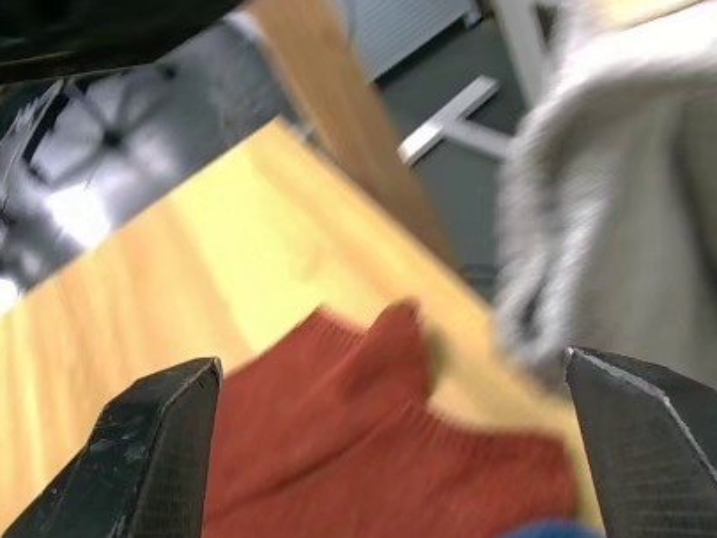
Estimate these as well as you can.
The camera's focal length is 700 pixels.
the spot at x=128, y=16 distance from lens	10.1 cm
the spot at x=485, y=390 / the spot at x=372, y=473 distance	5.9 cm
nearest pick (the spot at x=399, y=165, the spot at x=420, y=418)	the spot at x=420, y=418
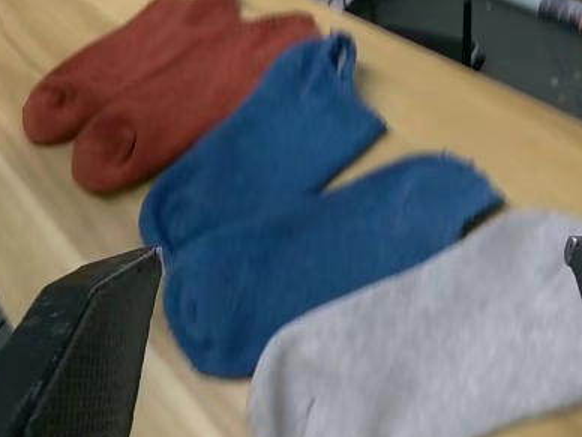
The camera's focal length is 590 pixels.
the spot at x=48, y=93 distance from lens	43.8 cm
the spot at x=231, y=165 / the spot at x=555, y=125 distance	18.1 cm
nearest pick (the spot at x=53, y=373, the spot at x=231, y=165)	the spot at x=53, y=373
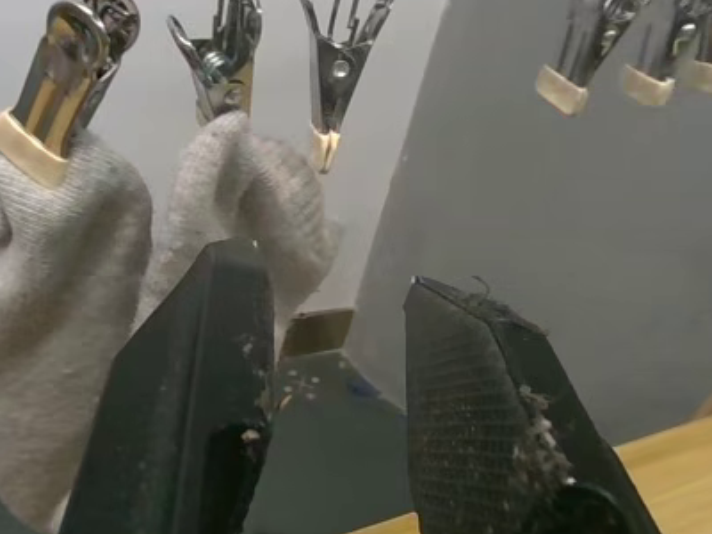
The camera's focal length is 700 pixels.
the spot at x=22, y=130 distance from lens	15.3 cm
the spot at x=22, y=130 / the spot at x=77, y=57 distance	2.3 cm
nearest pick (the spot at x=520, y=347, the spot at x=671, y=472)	the spot at x=520, y=347
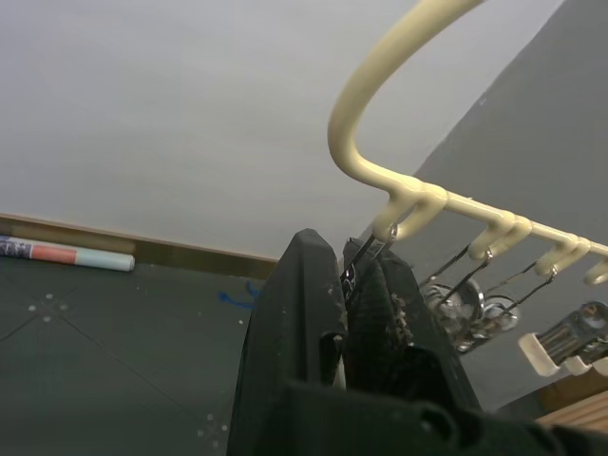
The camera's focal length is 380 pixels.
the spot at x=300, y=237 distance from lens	8.3 cm
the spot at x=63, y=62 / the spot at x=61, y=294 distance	48.6 cm
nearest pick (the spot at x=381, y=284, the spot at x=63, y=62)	the spot at x=381, y=284
